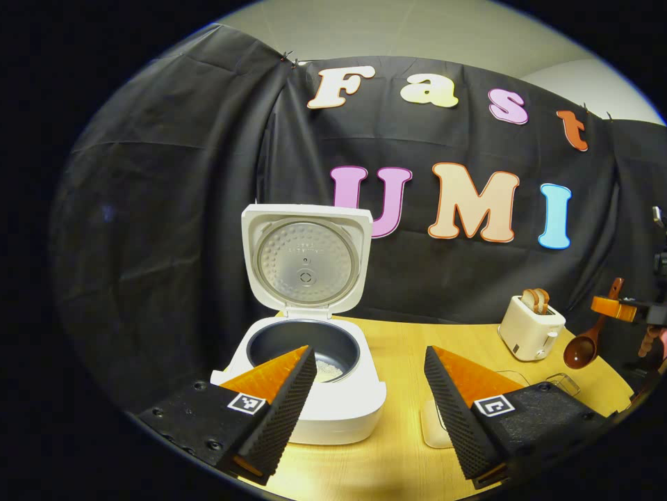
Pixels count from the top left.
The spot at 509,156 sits 0.538 metres from the camera.
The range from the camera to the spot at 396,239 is 0.740 metres.
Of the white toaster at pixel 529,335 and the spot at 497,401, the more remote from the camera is the white toaster at pixel 529,335.
